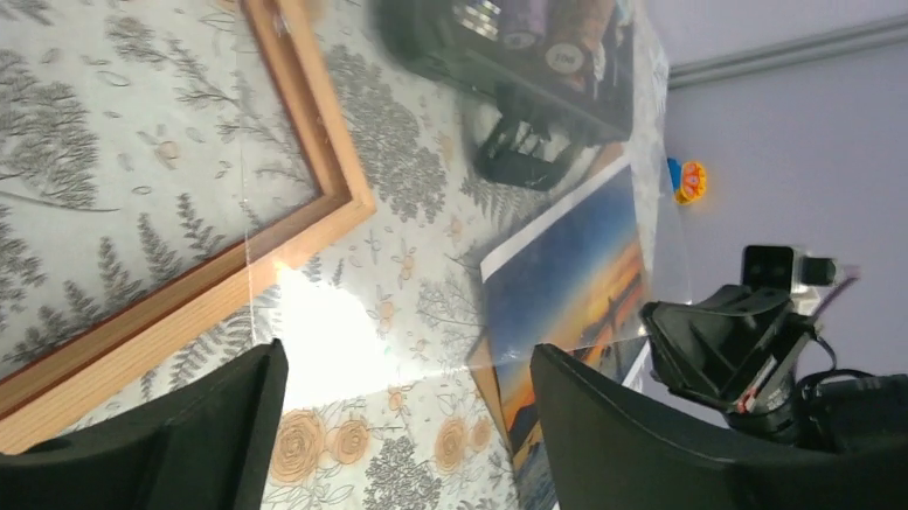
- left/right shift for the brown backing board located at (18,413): 0.127 m left
